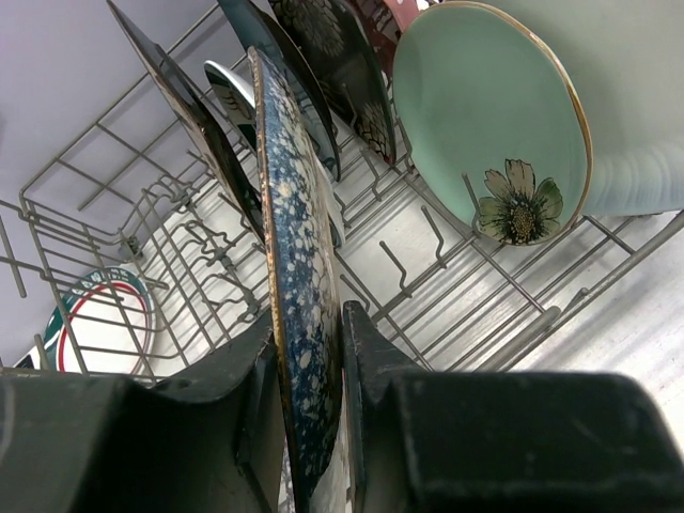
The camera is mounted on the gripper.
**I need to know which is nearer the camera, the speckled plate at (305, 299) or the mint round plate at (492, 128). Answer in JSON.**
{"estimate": "speckled plate"}

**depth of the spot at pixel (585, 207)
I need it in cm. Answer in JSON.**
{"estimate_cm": 30.9}

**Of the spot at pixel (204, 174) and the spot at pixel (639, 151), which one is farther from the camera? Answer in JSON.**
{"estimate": "spot at pixel (204, 174)"}

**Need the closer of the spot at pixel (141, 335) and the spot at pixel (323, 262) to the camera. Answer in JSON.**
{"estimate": "spot at pixel (323, 262)"}

